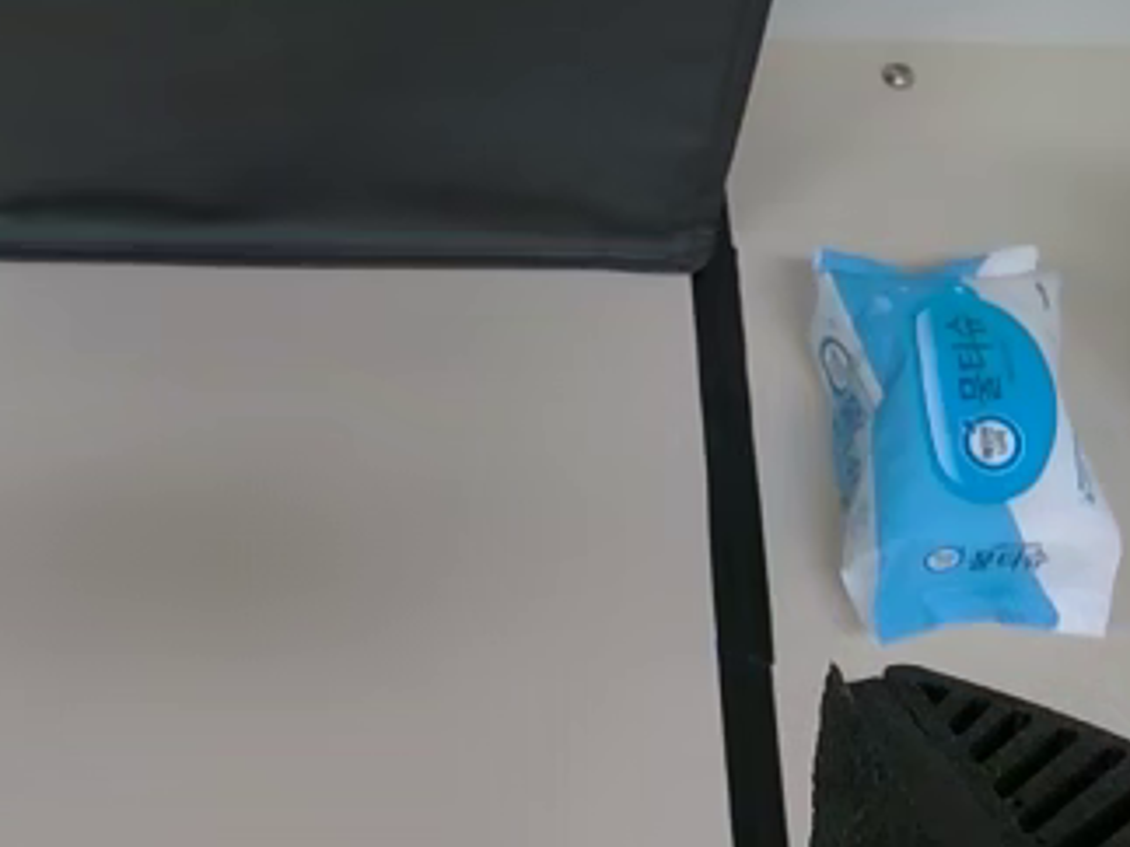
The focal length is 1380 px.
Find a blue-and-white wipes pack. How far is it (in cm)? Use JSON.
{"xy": [981, 519], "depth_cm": 44.1}
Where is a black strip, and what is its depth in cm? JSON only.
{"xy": [725, 386], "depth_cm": 51.6}
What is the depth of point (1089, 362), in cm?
52.4
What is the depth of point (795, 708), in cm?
46.2
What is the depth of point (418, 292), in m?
0.531
